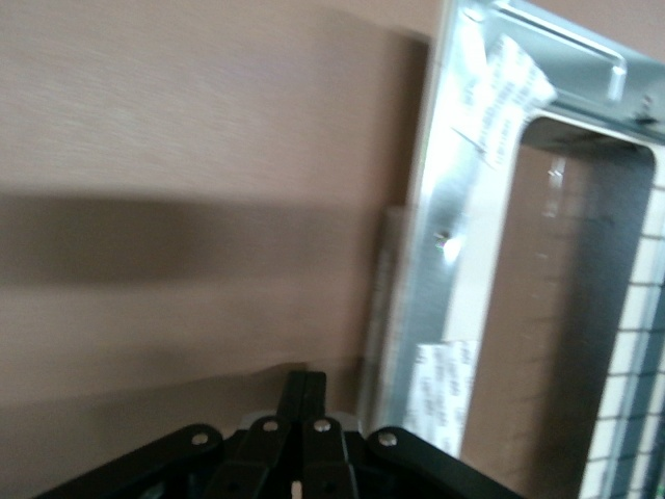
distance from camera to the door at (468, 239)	15 centimetres
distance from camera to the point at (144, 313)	14 centimetres
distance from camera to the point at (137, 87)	13 centimetres
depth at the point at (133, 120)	13 centimetres
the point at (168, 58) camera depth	13 centimetres
